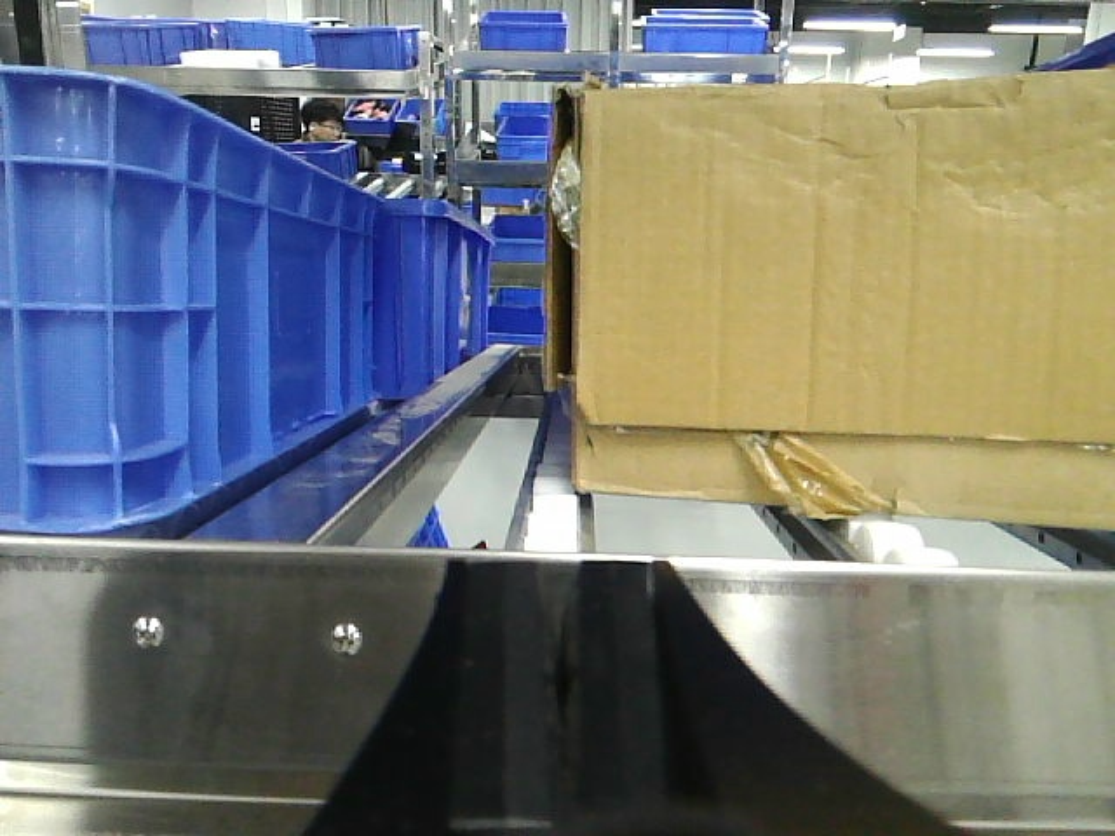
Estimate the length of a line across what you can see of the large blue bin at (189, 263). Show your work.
Actual size ≈ 15.8 cm
Edge pixels: (189, 103), (189, 504)
Size in the image = 504 - 103 = 401 px
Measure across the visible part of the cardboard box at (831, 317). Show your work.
Actual size ≈ 19.0 cm
Edge pixels: (831, 86), (831, 512)
Size in the image = 512 - 86 = 426 px
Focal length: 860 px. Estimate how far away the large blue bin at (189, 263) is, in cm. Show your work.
Depth = focal length × actual size / size in the image = 860 × 15.8 / 401 = 33.9 cm
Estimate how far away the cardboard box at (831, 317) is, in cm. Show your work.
Depth = focal length × actual size / size in the image = 860 × 19.0 / 426 = 38.4 cm
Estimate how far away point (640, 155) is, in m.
0.394
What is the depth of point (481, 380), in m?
0.766
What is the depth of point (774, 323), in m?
0.391
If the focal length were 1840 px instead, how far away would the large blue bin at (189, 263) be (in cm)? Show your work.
Depth = focal length × actual size / size in the image = 1840 × 15.8 / 401 = 72.5 cm
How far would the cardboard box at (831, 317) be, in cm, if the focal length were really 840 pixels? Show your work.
Depth = focal length × actual size / size in the image = 840 × 19.0 / 426 = 37.5 cm
